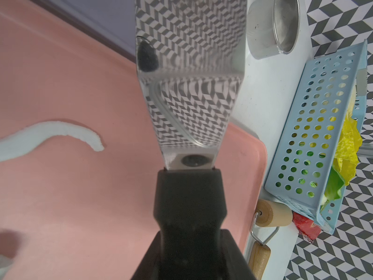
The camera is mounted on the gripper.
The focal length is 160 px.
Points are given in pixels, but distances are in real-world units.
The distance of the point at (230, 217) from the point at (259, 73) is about 20.7 centimeters.
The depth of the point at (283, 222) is 26.2 centimeters.
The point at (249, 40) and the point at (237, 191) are 19.7 centimeters apart.
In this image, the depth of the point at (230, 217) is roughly 22.7 centimeters.
